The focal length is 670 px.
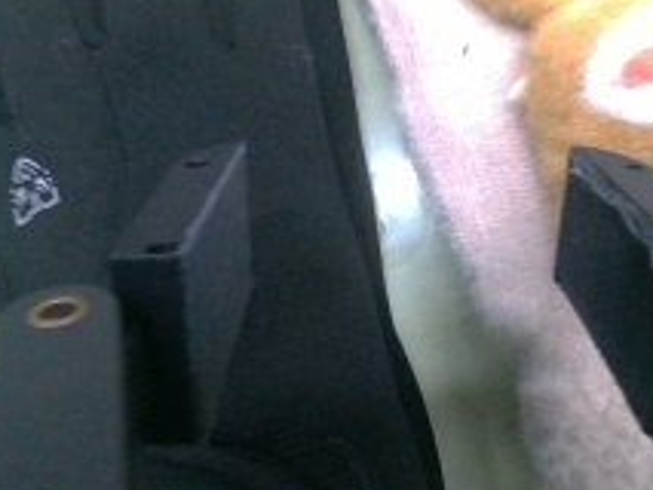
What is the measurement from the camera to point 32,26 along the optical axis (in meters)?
0.150

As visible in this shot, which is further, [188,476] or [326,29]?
[326,29]

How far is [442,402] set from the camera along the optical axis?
0.500 ft

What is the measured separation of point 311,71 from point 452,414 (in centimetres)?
8.3

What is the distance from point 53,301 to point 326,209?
0.228 feet

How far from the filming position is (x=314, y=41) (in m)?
0.147

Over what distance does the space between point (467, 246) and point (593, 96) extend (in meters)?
0.038

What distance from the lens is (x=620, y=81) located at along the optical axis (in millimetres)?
98

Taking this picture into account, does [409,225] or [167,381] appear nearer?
[167,381]

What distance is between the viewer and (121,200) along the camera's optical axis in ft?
0.470

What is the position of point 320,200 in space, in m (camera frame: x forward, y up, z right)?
(0.135, 0.009, -0.001)

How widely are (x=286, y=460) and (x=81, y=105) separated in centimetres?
8.6

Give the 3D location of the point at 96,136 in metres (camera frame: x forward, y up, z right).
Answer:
(0.144, 0.023, -0.049)

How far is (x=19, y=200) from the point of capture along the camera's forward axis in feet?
0.488

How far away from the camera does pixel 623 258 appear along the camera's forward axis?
3.15 inches

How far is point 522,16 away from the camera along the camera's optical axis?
0.388ft

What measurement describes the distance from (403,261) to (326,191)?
3.0 centimetres

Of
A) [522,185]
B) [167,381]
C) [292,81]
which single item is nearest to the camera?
[167,381]

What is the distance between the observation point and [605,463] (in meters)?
0.111

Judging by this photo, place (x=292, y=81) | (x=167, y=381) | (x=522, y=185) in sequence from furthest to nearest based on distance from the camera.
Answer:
(x=292, y=81) > (x=522, y=185) > (x=167, y=381)

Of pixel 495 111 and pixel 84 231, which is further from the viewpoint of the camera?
pixel 84 231

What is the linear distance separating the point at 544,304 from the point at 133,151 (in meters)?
0.089

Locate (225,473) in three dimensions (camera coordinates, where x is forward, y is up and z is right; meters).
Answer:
(0.123, -0.041, -0.018)
